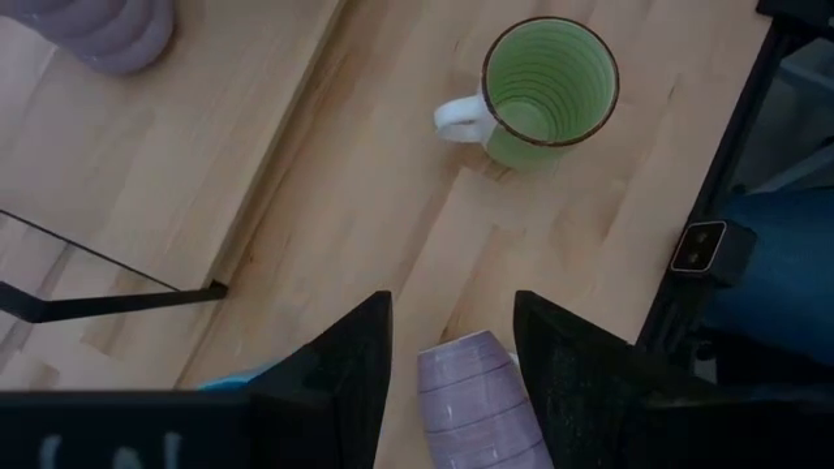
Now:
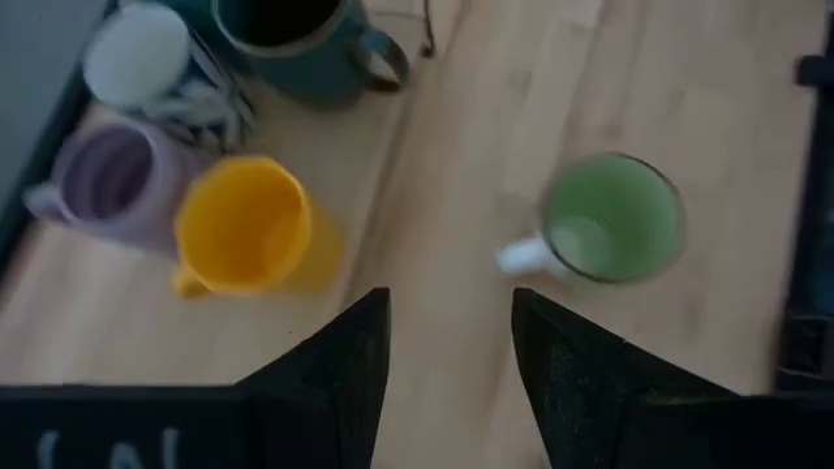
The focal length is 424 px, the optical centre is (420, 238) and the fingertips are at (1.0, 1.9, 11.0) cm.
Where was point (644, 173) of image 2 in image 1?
[586, 38]
